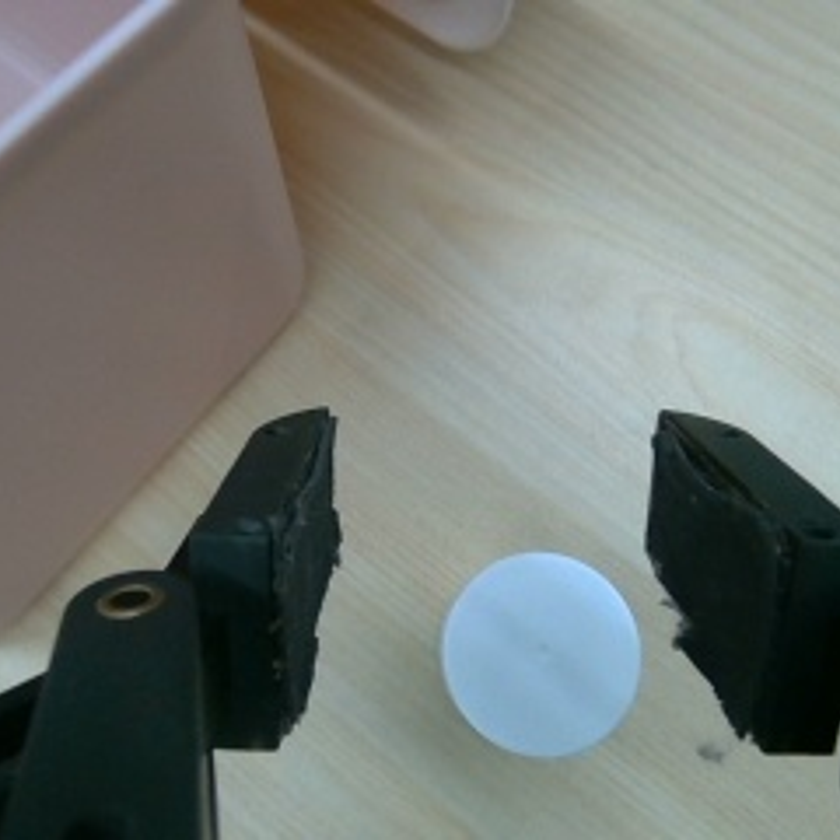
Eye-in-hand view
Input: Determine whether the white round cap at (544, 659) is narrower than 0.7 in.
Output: Nope.
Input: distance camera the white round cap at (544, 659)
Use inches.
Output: 5.9 in.
